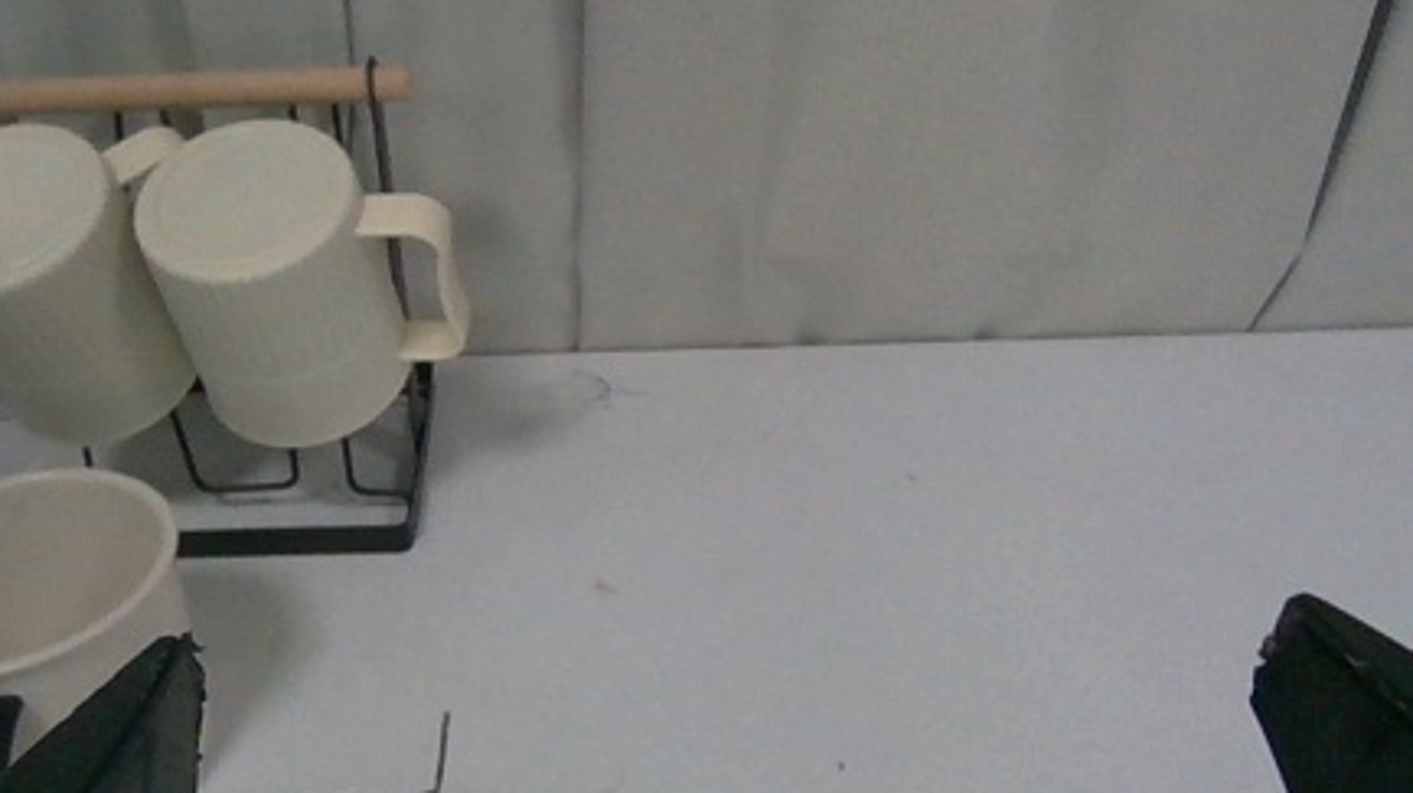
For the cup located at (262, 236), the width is 9.8 cm.
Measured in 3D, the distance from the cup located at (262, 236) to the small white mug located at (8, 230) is 8.4 cm.
